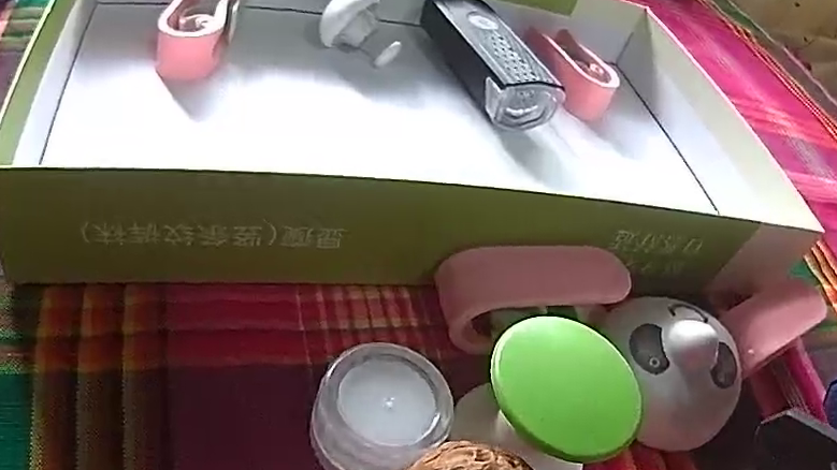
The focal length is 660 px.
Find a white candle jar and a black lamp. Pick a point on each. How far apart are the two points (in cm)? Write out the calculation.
White candle jar: pixel (384, 414), depth ≈ 12.8 cm
Black lamp: pixel (489, 57), depth ≈ 21.5 cm
Gap in the image plane ≈ 11.5 cm
Depth gap = 21.5 - 12.8 = 8.7 cm
Straight-line distance = sqrt(gap in the image plane^2 + depth gap^2) = sqrt(11.5^2 + 8.7^2) = 14.4 cm
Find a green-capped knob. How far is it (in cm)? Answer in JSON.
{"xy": [566, 384], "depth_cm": 12.8}
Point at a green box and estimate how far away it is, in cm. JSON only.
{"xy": [373, 235], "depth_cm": 14.9}
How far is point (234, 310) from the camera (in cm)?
15.0
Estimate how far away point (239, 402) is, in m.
0.138
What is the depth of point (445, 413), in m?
0.131
